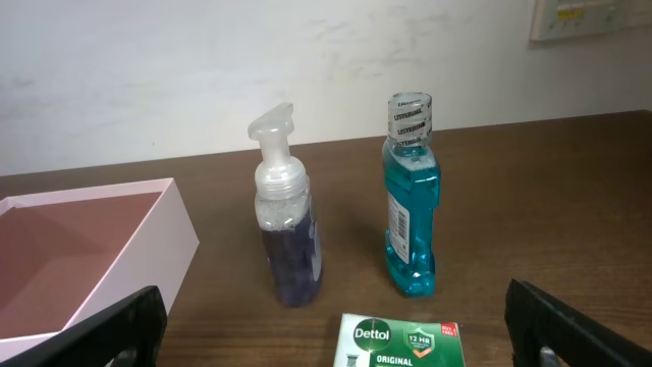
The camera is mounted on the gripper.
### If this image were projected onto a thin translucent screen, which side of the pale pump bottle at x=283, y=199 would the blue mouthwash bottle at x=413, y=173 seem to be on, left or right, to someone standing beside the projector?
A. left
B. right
B.

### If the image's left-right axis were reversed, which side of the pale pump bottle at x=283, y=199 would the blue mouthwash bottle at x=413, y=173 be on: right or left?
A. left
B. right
A.

